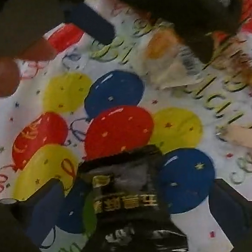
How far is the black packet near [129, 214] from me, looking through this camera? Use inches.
Somewhere near 6.3in.

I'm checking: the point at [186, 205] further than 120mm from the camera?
yes

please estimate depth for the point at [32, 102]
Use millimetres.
247mm.

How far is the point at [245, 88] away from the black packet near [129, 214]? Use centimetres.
Close to 13.3cm.

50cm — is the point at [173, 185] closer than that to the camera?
yes

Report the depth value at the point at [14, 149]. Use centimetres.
Close to 22.7cm.

